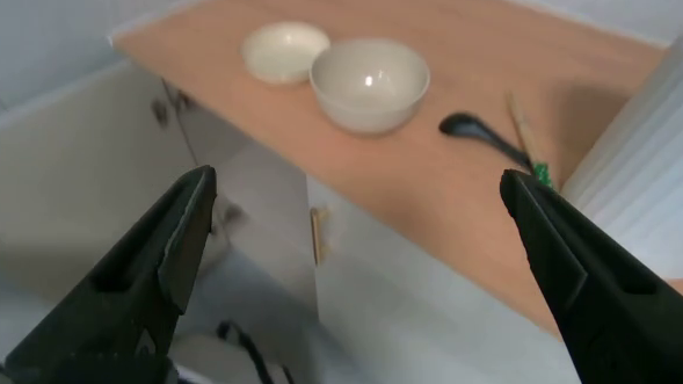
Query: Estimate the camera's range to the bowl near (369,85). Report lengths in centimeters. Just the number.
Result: 52.0
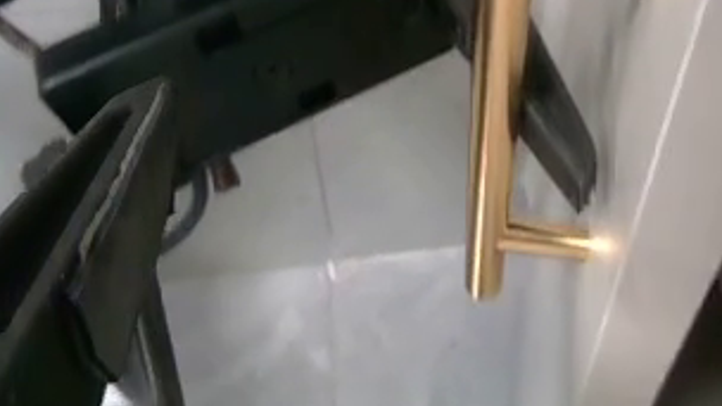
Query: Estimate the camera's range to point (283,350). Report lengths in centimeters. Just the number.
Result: 86.3
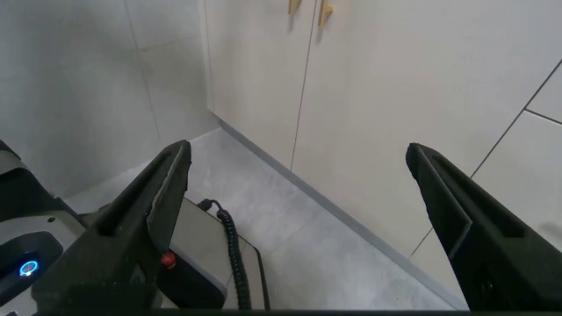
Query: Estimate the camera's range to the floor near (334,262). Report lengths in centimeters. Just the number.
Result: 79.3
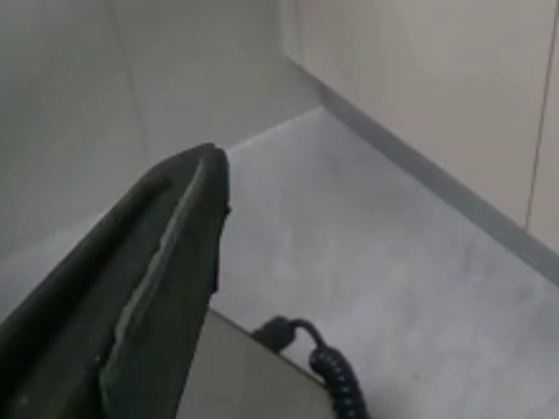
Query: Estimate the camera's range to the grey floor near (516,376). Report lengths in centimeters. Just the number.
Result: 84.7
